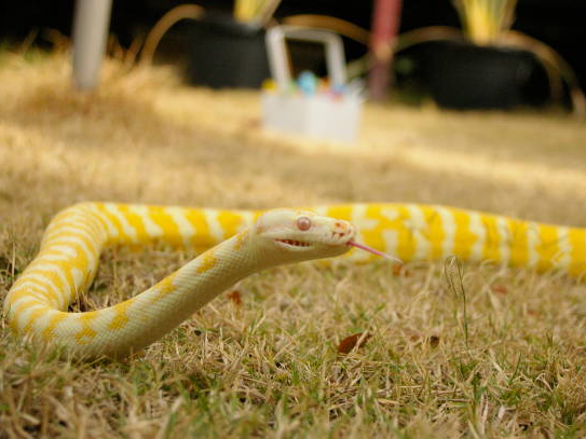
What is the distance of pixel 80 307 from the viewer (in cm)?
156

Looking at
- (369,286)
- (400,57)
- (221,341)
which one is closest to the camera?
(221,341)

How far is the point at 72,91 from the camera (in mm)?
3783

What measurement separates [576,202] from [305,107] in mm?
1908

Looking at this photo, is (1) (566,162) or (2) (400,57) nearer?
(1) (566,162)

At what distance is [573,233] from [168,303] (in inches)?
65.1

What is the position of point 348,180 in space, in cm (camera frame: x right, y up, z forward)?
(28, 19, 328)

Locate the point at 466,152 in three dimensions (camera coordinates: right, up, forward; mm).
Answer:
(1223, 471, 4629)

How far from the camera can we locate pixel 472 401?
1.27 meters

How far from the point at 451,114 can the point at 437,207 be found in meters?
4.59

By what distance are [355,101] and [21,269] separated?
3.34 meters

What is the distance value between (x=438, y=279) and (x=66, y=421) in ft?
4.12

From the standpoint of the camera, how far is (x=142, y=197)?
2.53 meters

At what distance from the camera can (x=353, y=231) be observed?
3.69 ft

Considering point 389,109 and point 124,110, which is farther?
point 389,109

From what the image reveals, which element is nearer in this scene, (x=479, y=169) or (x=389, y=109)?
(x=479, y=169)

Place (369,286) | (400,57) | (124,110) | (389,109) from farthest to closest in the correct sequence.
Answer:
(400,57), (389,109), (124,110), (369,286)

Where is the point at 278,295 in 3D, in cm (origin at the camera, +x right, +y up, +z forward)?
(-4, -21, 180)

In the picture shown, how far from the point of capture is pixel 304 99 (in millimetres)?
4505

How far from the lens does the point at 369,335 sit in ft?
4.98

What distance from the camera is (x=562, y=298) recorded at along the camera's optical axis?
6.65 feet

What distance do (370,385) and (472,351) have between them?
30 cm

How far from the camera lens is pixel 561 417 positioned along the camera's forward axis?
4.23 feet
